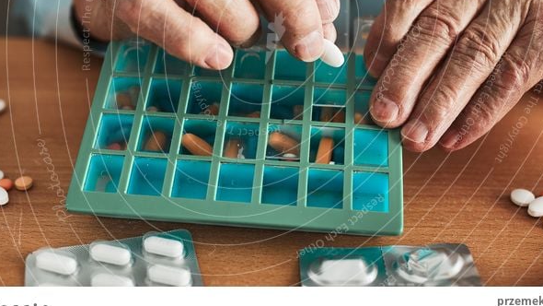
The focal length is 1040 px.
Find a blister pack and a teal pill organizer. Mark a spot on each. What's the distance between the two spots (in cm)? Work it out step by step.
Blister pack: pixel (388, 267), depth ≈ 53.0 cm
Teal pill organizer: pixel (238, 145), depth ≈ 56.7 cm
Gap across the image ≈ 9.8 cm
Depth gap = 56.7 − 53.0 = 3.7 cm
Straight-line distance = √(gap across the image² + depth gap²) = √(9.8² + 3.7²) = 10.5 cm
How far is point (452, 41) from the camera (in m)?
0.594
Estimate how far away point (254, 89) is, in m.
0.591
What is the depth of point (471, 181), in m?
0.580
